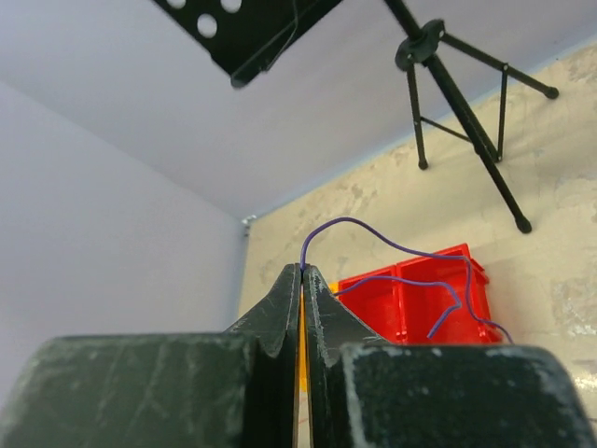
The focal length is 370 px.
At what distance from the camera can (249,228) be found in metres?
1.159

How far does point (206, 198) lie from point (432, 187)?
677mm

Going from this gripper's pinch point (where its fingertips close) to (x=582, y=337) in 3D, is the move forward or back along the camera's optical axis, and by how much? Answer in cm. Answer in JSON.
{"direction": "forward", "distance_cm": 31.5}

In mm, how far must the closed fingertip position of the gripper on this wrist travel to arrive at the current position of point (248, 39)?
377

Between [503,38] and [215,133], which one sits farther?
[215,133]

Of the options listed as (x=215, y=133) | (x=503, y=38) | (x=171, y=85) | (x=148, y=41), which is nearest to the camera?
(x=503, y=38)

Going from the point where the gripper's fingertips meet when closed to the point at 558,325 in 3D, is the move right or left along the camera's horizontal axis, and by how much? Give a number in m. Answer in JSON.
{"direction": "right", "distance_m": 0.340}

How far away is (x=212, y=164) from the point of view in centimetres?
99.8

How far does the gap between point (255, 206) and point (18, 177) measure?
587mm

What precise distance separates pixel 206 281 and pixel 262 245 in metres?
0.185

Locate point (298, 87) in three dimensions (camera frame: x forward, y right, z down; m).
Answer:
(0.786, -0.017, -0.306)

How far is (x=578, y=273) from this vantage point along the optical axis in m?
0.497

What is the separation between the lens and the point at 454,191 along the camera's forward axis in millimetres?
689

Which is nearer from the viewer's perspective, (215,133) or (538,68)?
(538,68)

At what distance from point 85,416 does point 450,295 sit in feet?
2.098

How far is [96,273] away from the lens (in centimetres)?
81.1

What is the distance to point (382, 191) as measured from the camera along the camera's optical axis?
81.9cm

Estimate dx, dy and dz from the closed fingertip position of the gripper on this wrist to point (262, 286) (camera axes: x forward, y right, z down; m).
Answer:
(0.820, -0.113, 0.130)

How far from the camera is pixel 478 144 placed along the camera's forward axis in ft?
1.667

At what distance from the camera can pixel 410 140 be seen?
0.827 metres

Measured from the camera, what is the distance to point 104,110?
0.865 metres

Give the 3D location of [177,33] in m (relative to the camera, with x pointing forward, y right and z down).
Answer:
(0.704, -0.249, -0.381)

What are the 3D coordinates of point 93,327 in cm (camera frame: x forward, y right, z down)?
(77.2, -45.1, 20.7)

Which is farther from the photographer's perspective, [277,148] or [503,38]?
[277,148]

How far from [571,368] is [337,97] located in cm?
63.7

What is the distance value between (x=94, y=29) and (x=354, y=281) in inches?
27.33

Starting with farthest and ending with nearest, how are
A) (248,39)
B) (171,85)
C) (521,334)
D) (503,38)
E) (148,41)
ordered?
(171,85) → (148,41) → (503,38) → (521,334) → (248,39)
